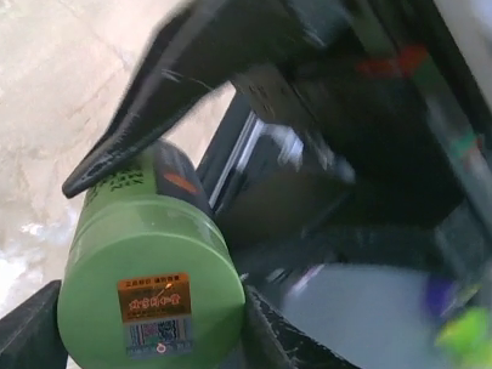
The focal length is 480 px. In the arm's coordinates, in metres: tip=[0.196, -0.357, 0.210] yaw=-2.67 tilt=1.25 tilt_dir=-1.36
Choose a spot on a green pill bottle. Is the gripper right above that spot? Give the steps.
Green pill bottle: pixel (151, 302)
Where the gripper would land: (152, 293)
Error right in the picture ≈ -0.015 m
Error up in the picture ≈ -0.006 m
Picture right, in the arm's axes = (cos(yaw), sin(yaw)) = (cos(-2.67), sin(-2.67)) = (-0.891, -0.454)
Picture up, in the arm's axes = (-sin(yaw), cos(yaw)) = (0.454, -0.891)
Move = error right * picture right + error up * picture up = -0.015 * (-0.891, -0.454) + (-0.006) * (0.454, -0.891) = (0.011, 0.012) m
Target = tip + move = (0.196, -0.357) + (0.011, 0.012) = (0.207, -0.345) m
Distance to move = sqrt(0.011^2 + 0.012^2) = 0.016 m
Lined up (within 0.02 m)? 0.016 < 0.02, so yes
